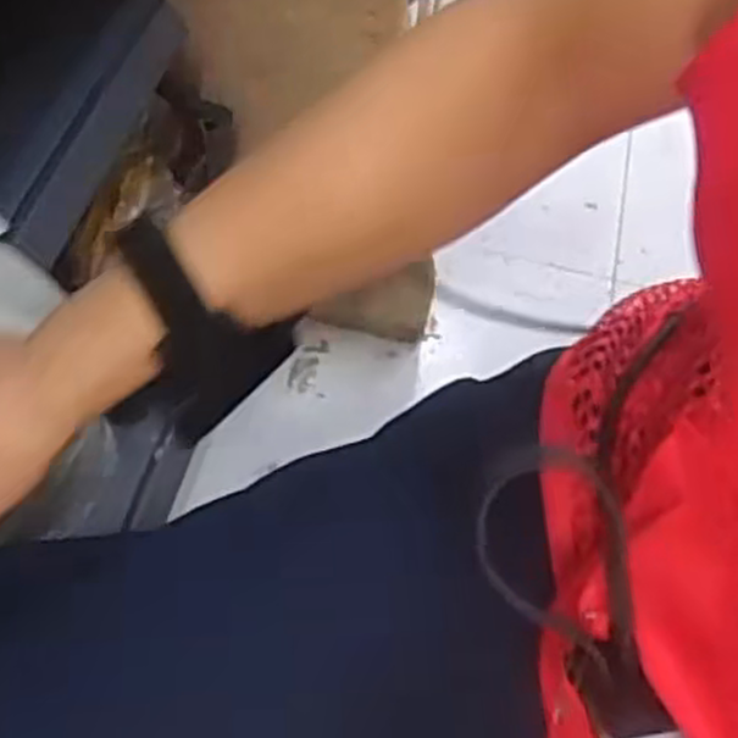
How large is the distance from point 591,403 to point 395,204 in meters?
0.13

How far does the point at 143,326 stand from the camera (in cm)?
34.3

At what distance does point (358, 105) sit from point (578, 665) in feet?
0.64

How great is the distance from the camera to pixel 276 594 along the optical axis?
0.39 meters

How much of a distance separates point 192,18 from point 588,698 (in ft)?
1.74

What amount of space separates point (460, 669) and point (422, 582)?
0.105 feet

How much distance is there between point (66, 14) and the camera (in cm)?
57.5

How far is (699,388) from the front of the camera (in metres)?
0.37

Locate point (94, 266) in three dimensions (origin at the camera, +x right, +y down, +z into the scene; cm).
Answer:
(-19.6, -7.3, 63.6)

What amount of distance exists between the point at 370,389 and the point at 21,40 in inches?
19.29

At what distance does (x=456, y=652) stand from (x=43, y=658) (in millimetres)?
166

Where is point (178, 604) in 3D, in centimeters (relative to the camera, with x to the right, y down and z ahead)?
(-8.1, 9.5, 39.5)

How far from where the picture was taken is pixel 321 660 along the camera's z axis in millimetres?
378

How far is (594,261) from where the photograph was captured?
40.42 inches

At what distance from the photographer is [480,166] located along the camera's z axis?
33.9 cm

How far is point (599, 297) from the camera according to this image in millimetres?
1025

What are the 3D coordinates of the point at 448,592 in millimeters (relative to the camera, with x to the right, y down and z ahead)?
(26, 81, 379)

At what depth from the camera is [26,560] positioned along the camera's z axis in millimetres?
430
